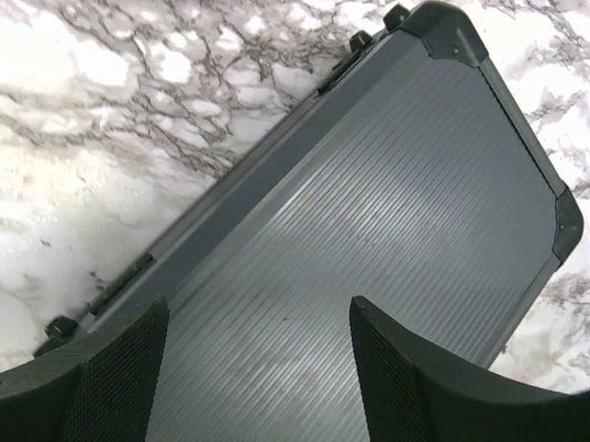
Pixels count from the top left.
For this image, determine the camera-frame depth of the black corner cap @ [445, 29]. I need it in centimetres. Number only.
25.2
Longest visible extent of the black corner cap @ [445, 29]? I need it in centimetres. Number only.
5.3
